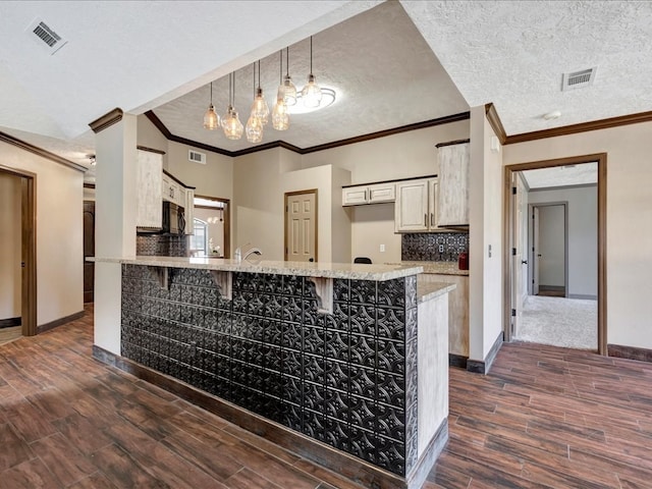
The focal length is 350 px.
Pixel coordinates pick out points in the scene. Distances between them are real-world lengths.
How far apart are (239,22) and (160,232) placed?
2.99m

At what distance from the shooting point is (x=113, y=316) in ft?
11.6

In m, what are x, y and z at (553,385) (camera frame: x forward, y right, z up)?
(3.00, 1.97, -1.22)

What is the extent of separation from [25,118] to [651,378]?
683 centimetres

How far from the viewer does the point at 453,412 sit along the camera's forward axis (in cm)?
252

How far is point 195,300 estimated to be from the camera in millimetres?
2631

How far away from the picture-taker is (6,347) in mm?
4109

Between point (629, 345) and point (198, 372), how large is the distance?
4.34m

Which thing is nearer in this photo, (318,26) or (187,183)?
(318,26)

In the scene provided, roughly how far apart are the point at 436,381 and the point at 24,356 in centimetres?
437

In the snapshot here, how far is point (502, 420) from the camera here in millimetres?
2404

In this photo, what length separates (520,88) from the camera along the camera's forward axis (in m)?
2.96

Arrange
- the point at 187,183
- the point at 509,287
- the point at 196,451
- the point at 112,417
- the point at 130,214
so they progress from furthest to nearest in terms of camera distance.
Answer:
the point at 187,183 > the point at 509,287 > the point at 130,214 > the point at 112,417 > the point at 196,451

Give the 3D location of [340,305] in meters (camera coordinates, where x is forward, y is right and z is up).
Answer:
(1.82, 0.08, -0.32)

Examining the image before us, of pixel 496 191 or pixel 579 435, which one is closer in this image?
pixel 579 435

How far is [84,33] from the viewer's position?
8.62 feet

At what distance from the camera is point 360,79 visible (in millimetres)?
3770

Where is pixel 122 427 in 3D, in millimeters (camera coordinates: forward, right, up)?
(2322, -1362, -1226)

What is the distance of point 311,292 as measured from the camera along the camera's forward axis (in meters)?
1.94

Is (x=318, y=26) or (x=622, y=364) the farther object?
(x=622, y=364)

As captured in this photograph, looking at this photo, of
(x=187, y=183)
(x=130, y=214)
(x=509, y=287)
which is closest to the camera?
(x=130, y=214)

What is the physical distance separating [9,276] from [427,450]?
20.1 ft

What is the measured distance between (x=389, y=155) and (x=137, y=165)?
350 cm
